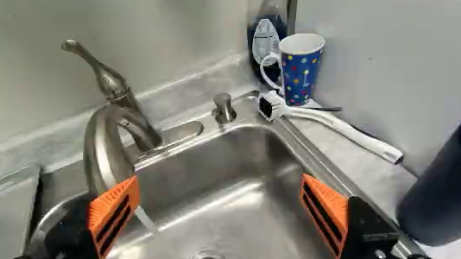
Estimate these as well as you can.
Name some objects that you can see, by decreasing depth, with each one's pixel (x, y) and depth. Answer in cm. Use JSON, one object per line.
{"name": "white dish brush", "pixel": [271, 106], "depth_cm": 45.6}
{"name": "blue polka dot mug", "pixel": [301, 53], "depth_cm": 39.8}
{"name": "metal faucet", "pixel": [106, 163], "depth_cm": 22.3}

